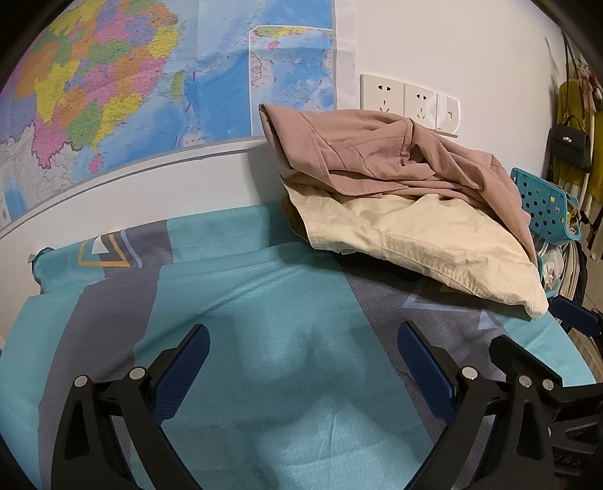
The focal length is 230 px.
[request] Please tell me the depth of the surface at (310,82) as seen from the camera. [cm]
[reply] 27.9 centimetres.
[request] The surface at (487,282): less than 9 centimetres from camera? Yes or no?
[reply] No
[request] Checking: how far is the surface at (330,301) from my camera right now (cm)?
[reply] It's 25.9 centimetres away.
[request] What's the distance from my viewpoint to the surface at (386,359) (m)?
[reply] Depth: 0.196 metres.
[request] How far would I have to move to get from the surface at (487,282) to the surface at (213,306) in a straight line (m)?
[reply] Close to 0.296 metres.
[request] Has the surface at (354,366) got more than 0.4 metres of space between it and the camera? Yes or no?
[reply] No
